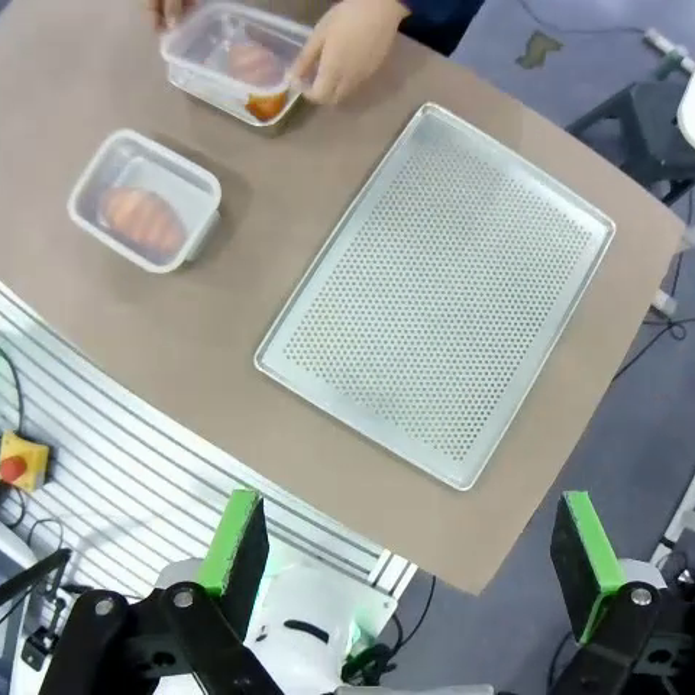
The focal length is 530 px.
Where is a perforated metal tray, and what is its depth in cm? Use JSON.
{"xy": [417, 329], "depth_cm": 63.5}
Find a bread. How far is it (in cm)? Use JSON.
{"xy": [138, 216], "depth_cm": 56.1}
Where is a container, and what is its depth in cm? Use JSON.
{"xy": [128, 159], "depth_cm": 59.0}
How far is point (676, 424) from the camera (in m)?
1.584
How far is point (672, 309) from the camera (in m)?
1.546
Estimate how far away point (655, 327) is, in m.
1.580
